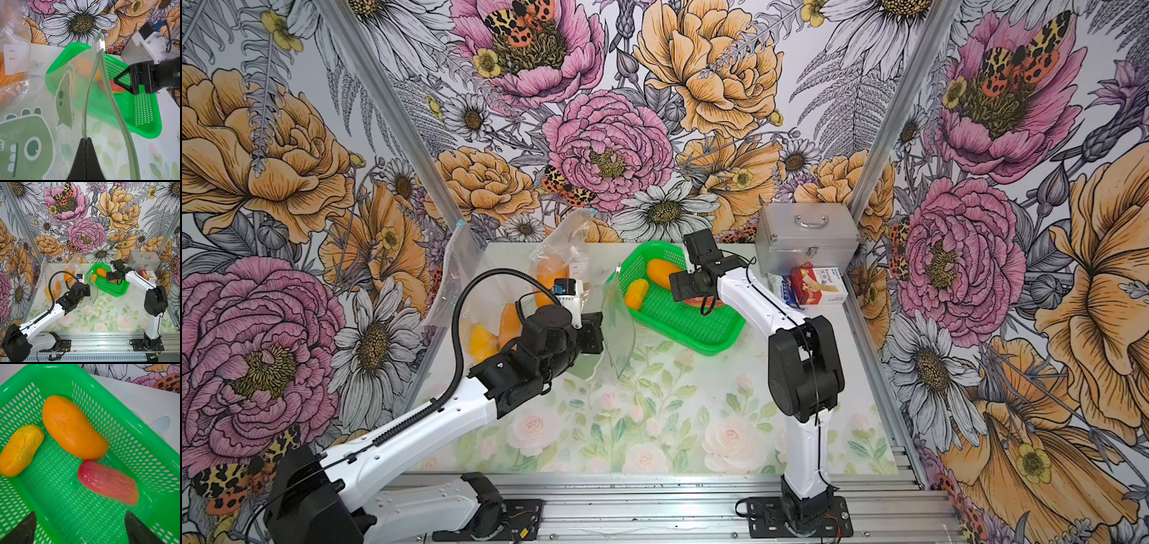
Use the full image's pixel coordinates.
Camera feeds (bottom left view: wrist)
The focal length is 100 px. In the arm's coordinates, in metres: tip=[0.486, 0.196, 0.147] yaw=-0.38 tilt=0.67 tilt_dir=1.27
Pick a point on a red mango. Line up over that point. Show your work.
Red mango: pixel (108, 482)
Spot straight below the gripper: (84, 495)
Offset right in the image ≈ 0.043 m
Offset up in the image ≈ 0.028 m
Image right, in the arm's axes = (cos(yaw), sin(yaw)) = (cos(-0.38), sin(-0.38)) = (0.929, -0.371)
Image up, in the arm's axes = (-sin(yaw), cos(yaw)) = (0.371, 0.929)
Move = offset right × image right + offset up × image up = 0.043 × (0.929, -0.371) + 0.028 × (0.371, 0.929) = (0.050, 0.010) m
Target = tip + move = (0.486, 0.196) + (0.050, 0.010) = (0.536, 0.206) m
Length of the move = √(0.050² + 0.010²) = 0.051 m
Already lined up (within 0.02 m)? 0.051 ≥ 0.02, so no
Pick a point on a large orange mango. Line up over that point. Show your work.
Large orange mango: pixel (72, 428)
Spot straight below the gripper: (84, 495)
Offset right in the image ≈ -0.019 m
Offset up in the image ≈ 0.115 m
Image right, in the arm's axes = (cos(yaw), sin(yaw)) = (cos(-0.38), sin(-0.38)) = (0.929, -0.371)
Image up, in the arm's axes = (-sin(yaw), cos(yaw)) = (0.371, 0.929)
Move = offset right × image right + offset up × image up = -0.019 × (0.929, -0.371) + 0.115 × (0.371, 0.929) = (0.025, 0.114) m
Target = tip + move = (0.486, 0.196) + (0.025, 0.114) = (0.511, 0.310) m
Length of the move = √(0.025² + 0.114²) = 0.117 m
Already lined up (within 0.02 m)? 0.117 ≥ 0.02, so no
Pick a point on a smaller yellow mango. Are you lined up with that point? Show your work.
Smaller yellow mango: pixel (19, 450)
Spot straight below the gripper: (84, 495)
Offset right in the image ≈ -0.127 m
Offset up in the image ≈ 0.083 m
Image right, in the arm's axes = (cos(yaw), sin(yaw)) = (cos(-0.38), sin(-0.38)) = (0.929, -0.371)
Image up, in the arm's axes = (-sin(yaw), cos(yaw)) = (0.371, 0.929)
Move = offset right × image right + offset up × image up = -0.127 × (0.929, -0.371) + 0.083 × (0.371, 0.929) = (-0.087, 0.124) m
Target = tip + move = (0.486, 0.196) + (-0.087, 0.124) = (0.399, 0.320) m
Length of the move = √((-0.087)² + 0.124²) = 0.151 m
Lined up (within 0.02 m)? 0.151 ≥ 0.02, so no
